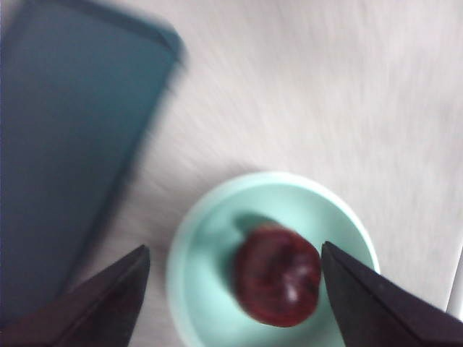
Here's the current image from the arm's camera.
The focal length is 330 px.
the glossy dark maroon plum relative to gripper ... right: 22 millimetres, down: 44 millimetres and forward: 49 millimetres
the bowl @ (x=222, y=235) distance along gripper axis ... 102 millimetres
